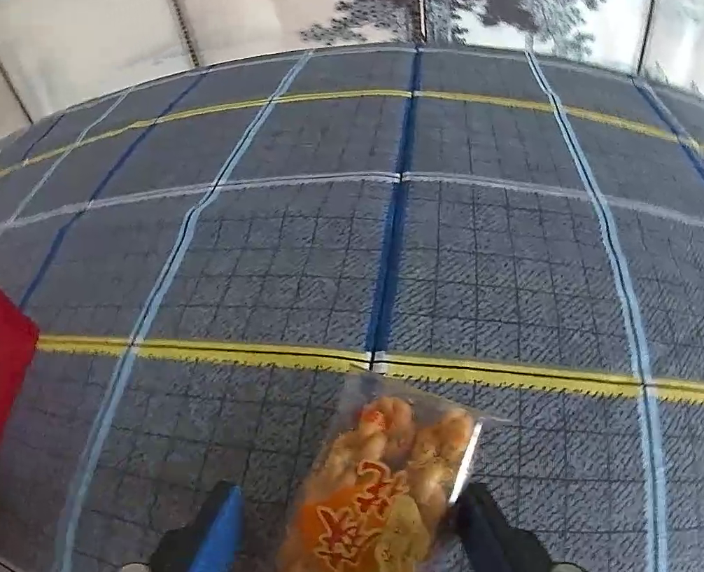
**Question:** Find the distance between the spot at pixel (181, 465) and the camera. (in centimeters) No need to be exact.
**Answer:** Around 13cm.

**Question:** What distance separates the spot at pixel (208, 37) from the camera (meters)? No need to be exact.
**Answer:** 0.80m, roughly.

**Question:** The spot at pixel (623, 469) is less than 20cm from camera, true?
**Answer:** yes

